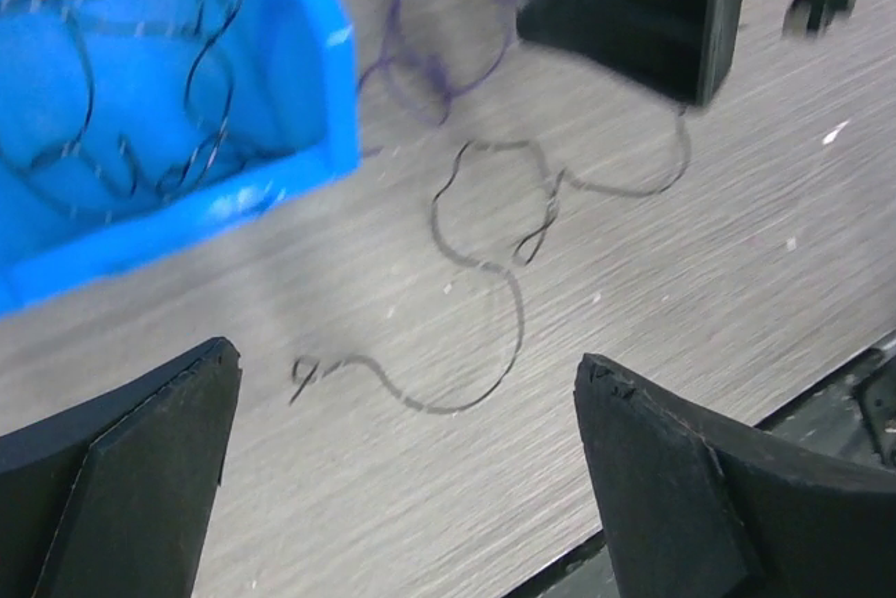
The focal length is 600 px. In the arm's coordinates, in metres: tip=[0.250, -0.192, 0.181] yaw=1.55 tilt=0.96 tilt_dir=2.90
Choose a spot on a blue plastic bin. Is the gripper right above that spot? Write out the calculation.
Blue plastic bin: at (25, 213)
Going straight down, the gripper lands at: (312, 342)
Error right in the image: about -0.129 m
Error up in the image: about 0.059 m
Image right, in the arm's axes = (cos(yaw), sin(yaw)) = (cos(1.55), sin(1.55)) = (0.021, 1.000)
Image up, in the arm's axes = (-sin(yaw), cos(yaw)) = (-1.000, 0.021)
Move = error right * image right + error up * image up = -0.129 * (0.021, 1.000) + 0.059 * (-1.000, 0.021) = (-0.062, -0.128) m
New position = tip + move = (0.250, -0.192) + (-0.062, -0.128) = (0.188, -0.320) m
Length of the move = sqrt((-0.062)^2 + (-0.128)^2) = 0.142 m
Lined up (within 0.02 m)? 0.142 >= 0.02, so no
